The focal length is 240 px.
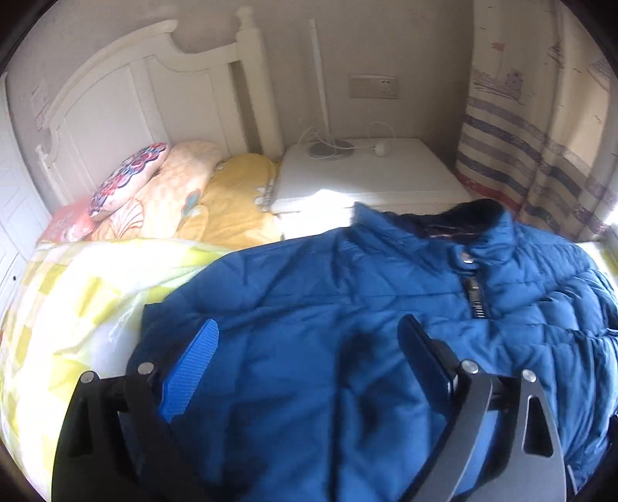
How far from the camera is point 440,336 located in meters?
0.136

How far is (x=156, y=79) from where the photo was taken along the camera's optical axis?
1.775 feet

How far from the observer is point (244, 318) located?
6.52 inches

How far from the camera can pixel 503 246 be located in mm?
161

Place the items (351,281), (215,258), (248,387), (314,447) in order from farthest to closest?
(215,258) > (351,281) > (248,387) > (314,447)

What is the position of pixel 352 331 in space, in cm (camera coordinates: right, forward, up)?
(3.0, 15.2, -5.1)

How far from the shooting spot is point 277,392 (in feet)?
0.427

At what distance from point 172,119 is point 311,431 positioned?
95.9 centimetres

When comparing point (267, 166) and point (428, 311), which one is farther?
point (267, 166)

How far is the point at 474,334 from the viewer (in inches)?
5.07

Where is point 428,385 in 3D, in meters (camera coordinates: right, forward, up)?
(0.048, 0.075, -0.052)

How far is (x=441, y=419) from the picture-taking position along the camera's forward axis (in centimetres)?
10.2

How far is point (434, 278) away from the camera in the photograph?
0.546 ft

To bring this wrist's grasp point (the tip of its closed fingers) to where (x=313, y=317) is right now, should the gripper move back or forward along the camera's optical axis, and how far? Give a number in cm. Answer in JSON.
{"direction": "forward", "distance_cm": 3.1}

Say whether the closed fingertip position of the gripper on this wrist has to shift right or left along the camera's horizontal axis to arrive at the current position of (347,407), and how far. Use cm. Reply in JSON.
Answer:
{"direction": "right", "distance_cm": 2.4}

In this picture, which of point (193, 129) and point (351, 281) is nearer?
point (351, 281)

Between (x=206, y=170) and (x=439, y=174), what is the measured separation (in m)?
0.700

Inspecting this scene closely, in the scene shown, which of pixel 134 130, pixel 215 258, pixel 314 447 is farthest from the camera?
pixel 134 130

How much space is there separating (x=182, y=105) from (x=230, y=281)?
31.66 inches

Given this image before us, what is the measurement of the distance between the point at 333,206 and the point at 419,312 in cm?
42.2

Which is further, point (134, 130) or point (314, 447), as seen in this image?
point (134, 130)

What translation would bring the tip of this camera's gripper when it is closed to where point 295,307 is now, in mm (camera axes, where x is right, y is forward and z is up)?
(-8, 38, -3)

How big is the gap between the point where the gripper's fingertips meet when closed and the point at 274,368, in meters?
0.045

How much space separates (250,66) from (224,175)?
36.9 centimetres

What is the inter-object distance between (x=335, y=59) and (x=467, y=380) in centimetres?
83.8

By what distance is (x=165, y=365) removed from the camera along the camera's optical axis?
0.069 metres

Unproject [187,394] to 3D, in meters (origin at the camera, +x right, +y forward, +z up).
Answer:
(-0.047, 0.074, -0.055)
